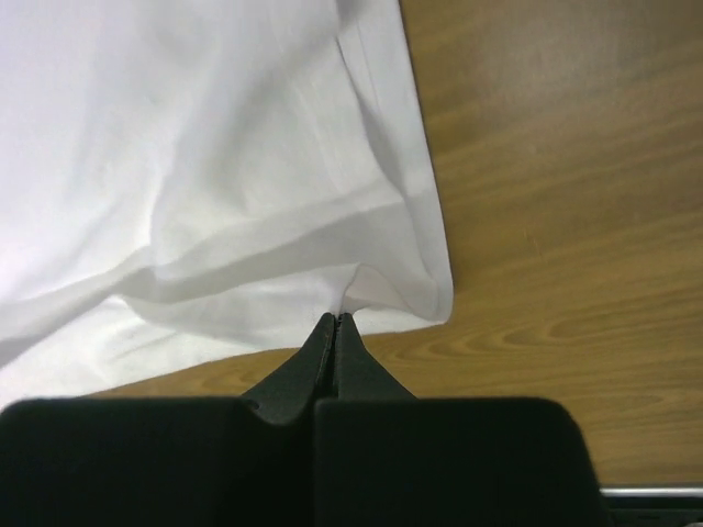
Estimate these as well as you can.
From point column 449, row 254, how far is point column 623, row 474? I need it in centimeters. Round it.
roughly 25 cm
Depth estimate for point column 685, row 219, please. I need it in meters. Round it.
It's 0.17 m away.
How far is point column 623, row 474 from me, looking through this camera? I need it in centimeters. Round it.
Looks like 31 cm.
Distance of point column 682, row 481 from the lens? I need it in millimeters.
Looks like 308 mm.
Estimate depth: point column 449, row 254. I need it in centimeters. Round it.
Looks like 20 cm.
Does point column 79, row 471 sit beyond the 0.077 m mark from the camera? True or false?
False.
